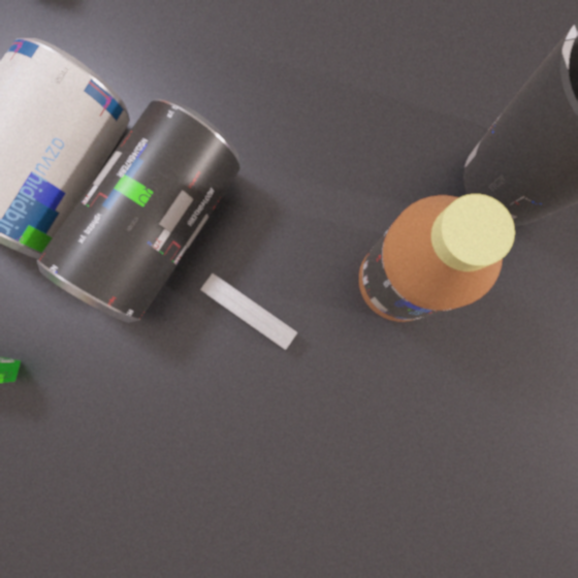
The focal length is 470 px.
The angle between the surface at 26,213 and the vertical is 34°.
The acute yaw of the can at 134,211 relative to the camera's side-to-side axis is 58°.
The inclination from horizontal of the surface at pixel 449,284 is 59°.
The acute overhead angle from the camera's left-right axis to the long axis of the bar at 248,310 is 35°.
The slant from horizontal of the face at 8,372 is 90°.
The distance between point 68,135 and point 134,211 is 61 millimetres.
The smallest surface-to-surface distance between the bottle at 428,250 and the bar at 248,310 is 51 millimetres.
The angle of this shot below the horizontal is 82°.
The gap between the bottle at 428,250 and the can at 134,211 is 97 millimetres.
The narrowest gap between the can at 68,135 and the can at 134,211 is 4 millimetres.
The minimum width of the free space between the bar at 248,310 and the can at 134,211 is 21 millimetres.
